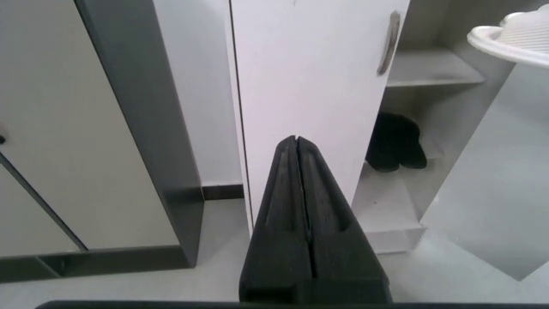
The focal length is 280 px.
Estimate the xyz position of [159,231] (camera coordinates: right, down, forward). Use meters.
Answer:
(-0.287, 0.183, 0.697)

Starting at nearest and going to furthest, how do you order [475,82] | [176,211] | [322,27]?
1. [322,27]
2. [475,82]
3. [176,211]

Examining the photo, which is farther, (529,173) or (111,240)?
(111,240)

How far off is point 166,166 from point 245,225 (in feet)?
1.290

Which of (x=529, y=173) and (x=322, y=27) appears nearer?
(x=322, y=27)

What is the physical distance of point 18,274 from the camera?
31.11 inches

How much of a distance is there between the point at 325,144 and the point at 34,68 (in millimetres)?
481

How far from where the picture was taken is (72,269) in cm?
81.8

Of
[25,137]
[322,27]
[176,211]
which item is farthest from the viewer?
[176,211]

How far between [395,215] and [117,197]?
72.5 centimetres

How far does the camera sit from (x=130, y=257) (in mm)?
830

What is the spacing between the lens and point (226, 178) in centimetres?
97.8

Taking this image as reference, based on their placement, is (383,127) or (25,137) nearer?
(25,137)

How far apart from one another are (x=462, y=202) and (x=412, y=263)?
289 millimetres

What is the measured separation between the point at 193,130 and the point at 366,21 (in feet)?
1.916

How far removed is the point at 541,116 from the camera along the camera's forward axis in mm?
491

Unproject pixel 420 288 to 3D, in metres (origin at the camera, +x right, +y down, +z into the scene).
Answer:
(0.424, 0.377, 0.801)

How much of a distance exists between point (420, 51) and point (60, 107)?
72.3 centimetres

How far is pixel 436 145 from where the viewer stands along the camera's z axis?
0.709 metres

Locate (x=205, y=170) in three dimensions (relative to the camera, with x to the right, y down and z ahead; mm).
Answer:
(-231, 41, 946)

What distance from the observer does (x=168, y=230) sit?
0.698 meters

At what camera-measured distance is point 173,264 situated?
2.730 feet

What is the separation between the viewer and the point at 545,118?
488mm
